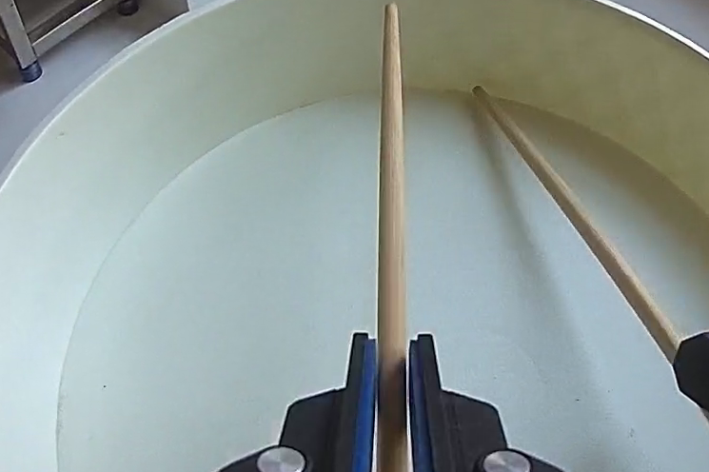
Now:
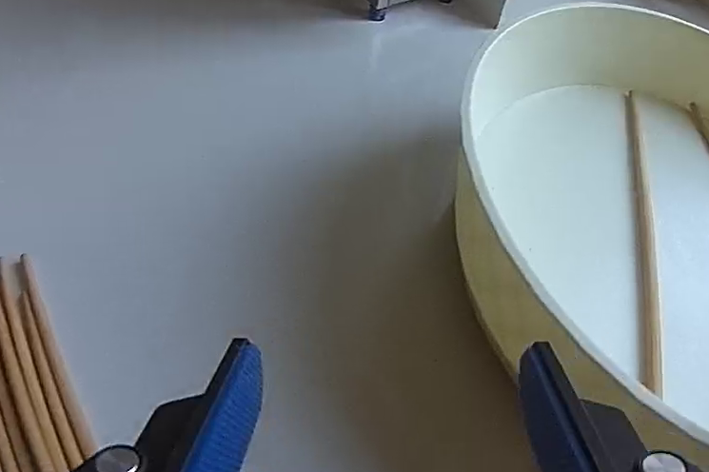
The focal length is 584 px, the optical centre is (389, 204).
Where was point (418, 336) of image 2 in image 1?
out of view
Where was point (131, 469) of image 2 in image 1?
on the gripper
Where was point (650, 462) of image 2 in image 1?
on the gripper
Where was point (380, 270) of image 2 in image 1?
out of view
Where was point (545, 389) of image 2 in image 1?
on the gripper
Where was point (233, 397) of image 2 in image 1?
on the gripper
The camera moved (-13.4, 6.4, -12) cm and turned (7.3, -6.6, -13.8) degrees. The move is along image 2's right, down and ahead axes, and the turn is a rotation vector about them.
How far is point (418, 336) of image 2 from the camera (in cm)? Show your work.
Same point in image 1: out of view, so can't triangulate
Estimated depth ≈ 25.5 cm
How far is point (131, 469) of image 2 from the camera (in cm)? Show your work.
Same point in image 1: it moves with the camera, so can't triangulate
Estimated depth ≈ 7.1 cm
